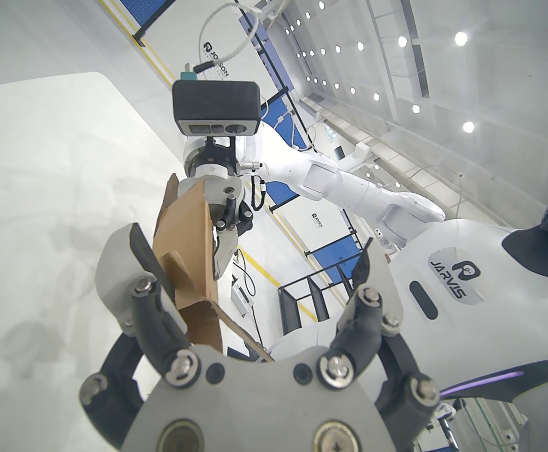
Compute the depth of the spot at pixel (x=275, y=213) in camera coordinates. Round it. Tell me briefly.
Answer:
The spot at pixel (x=275, y=213) sits about 13 feet away.
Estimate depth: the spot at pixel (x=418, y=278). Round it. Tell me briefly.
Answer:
Close to 1 foot.
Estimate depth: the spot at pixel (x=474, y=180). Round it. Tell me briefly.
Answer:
About 11 feet from the camera.
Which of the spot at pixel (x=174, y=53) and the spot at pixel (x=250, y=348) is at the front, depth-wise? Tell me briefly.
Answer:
The closer one is the spot at pixel (x=250, y=348).
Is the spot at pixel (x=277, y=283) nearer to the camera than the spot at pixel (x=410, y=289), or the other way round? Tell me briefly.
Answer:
It looks like the spot at pixel (x=410, y=289) is nearer.
